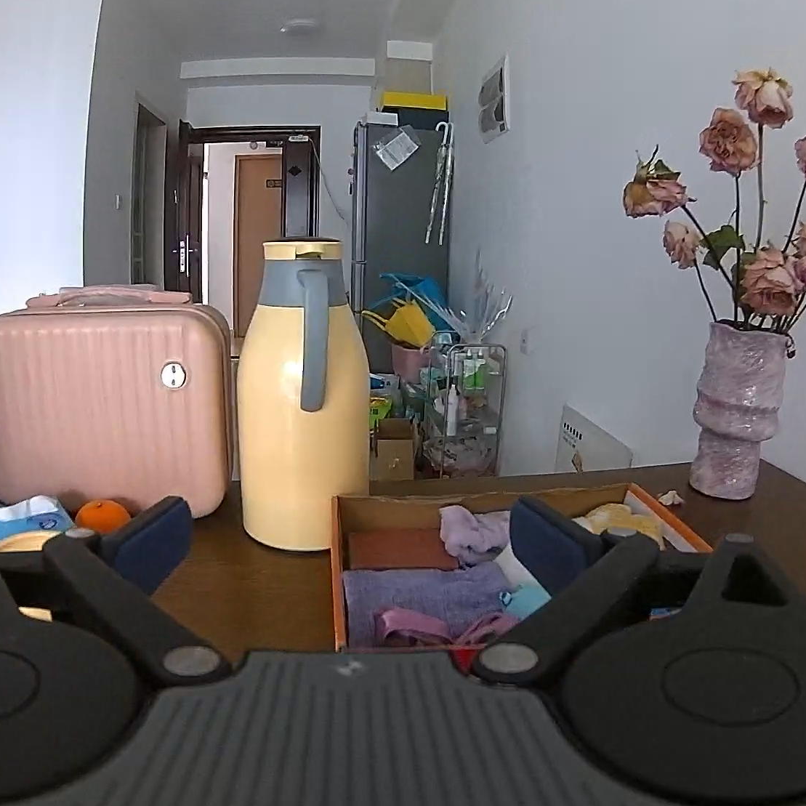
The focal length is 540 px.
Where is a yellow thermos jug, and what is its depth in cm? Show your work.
Position in the image: (301, 359)
Edge pixels: (303, 240), (303, 550)
Apparent span = 550 - 240 = 310 px
Real span: about 30.6 cm
Depth = focal length * real span / apparent span = 540 * 30.6 / 310 = 53.3 cm
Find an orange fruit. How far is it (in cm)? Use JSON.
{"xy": [107, 510], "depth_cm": 50.0}
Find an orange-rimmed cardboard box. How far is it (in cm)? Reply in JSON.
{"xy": [354, 513], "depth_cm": 51.6}
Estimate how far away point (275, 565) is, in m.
0.51
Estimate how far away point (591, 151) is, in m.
1.40
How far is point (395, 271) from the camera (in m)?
3.13
